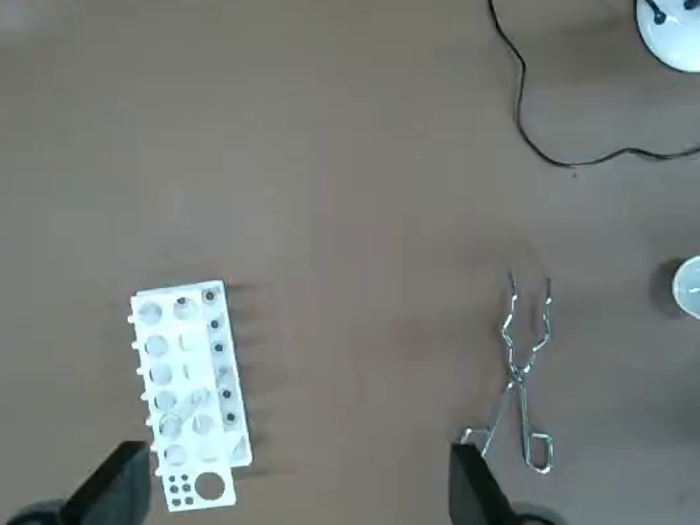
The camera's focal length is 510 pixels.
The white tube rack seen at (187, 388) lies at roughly 50.4 cm from the camera.
